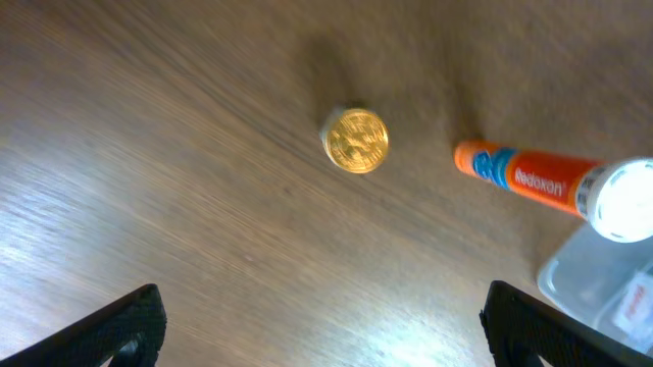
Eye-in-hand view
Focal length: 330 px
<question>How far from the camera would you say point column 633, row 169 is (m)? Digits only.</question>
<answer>0.128</answer>
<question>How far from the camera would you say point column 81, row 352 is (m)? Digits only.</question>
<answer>0.064</answer>
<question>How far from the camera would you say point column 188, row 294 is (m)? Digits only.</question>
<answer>0.276</answer>
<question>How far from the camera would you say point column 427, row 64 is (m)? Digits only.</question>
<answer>0.248</answer>
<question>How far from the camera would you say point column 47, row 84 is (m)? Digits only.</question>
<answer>0.234</answer>
